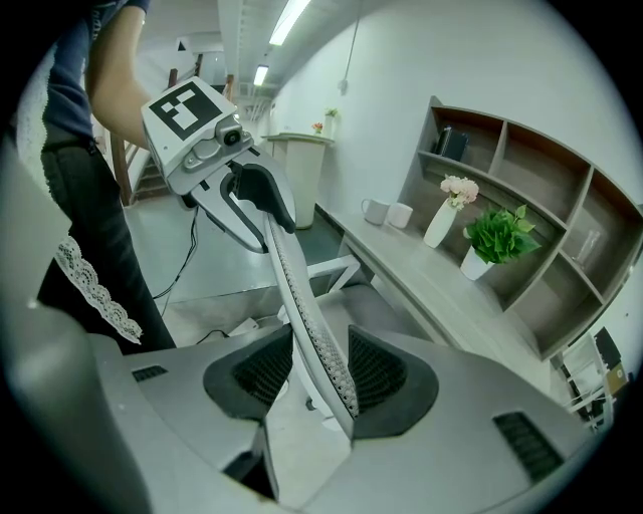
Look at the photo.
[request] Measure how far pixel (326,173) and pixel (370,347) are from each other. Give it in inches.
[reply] 62.5
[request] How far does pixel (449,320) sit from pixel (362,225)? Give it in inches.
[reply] 16.4
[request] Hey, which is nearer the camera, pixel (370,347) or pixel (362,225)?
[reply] pixel (370,347)
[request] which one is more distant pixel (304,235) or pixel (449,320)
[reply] pixel (304,235)
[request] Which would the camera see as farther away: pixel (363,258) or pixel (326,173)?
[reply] pixel (326,173)
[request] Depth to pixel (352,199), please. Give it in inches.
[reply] 45.3
